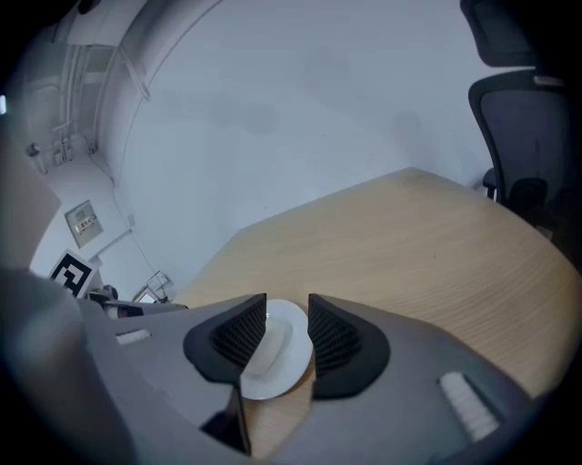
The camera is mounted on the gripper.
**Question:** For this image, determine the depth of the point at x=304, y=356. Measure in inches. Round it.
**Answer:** 5 inches

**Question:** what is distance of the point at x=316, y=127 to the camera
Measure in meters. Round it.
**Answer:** 0.47 meters

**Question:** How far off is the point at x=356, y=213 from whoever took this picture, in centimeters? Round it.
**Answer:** 35 centimeters

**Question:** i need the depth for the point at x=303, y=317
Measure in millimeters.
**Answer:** 174 millimeters

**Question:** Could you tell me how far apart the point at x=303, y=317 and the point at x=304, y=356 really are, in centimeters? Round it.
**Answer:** 5 centimeters

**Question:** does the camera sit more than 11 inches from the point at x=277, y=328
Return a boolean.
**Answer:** false

